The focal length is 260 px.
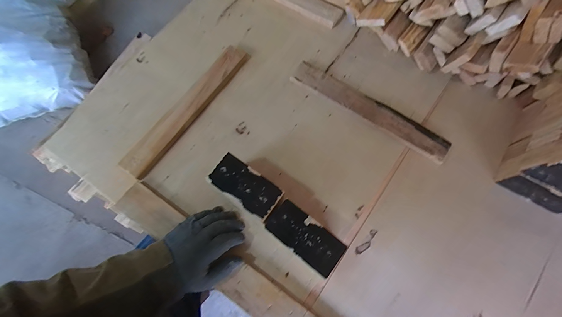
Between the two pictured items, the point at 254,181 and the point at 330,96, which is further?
the point at 330,96

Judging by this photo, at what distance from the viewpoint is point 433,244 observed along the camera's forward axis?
0.462 meters

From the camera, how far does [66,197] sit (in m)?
1.126

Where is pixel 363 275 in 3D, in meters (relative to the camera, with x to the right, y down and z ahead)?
(0.145, 0.207, 0.455)

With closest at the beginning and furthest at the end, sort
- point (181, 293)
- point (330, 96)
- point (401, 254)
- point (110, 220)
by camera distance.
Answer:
point (181, 293), point (401, 254), point (330, 96), point (110, 220)

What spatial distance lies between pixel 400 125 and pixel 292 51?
0.304 metres

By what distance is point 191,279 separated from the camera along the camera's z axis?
0.397 metres

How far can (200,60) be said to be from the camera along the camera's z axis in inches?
23.65

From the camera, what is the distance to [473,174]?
1.635 feet

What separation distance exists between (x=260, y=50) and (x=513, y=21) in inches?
18.51

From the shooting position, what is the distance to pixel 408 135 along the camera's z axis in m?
0.513

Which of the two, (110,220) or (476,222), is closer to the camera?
(476,222)

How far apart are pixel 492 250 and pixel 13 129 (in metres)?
1.806

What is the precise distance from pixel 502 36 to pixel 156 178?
27.04 inches

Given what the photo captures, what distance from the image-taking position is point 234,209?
1.617ft

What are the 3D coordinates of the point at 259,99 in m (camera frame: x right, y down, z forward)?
(-0.046, -0.131, 0.568)

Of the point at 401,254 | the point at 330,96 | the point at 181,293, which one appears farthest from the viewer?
the point at 330,96

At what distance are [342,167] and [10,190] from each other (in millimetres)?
1454

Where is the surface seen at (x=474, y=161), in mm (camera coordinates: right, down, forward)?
(381, 6, 507)

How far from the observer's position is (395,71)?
58.4 centimetres

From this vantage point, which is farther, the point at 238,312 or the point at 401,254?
the point at 238,312

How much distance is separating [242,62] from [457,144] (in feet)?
1.616

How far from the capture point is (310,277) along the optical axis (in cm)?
45.1
